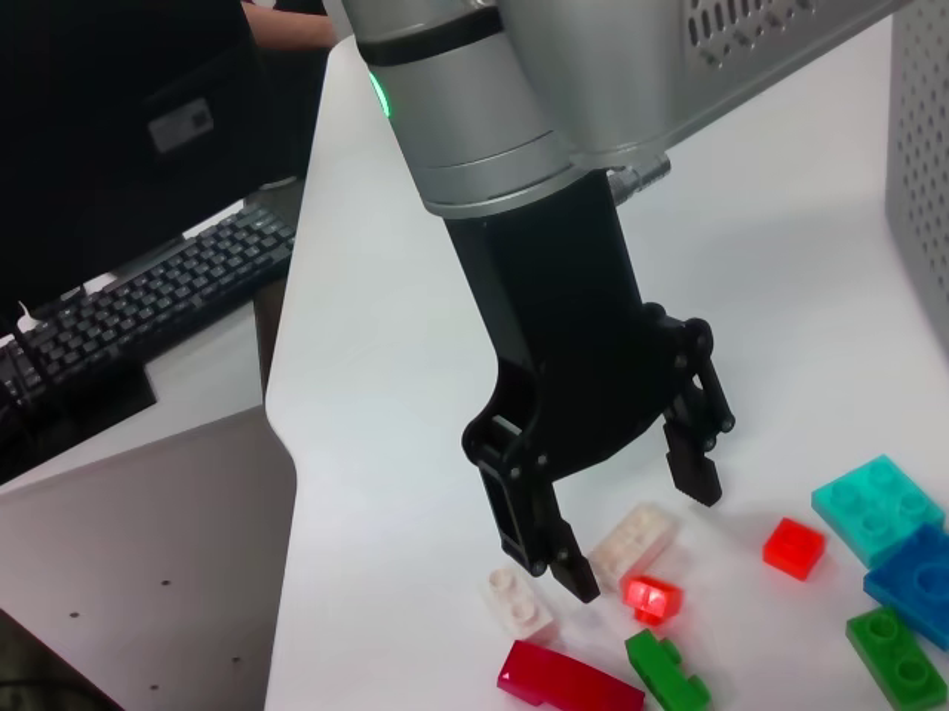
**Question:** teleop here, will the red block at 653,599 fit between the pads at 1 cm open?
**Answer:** No.

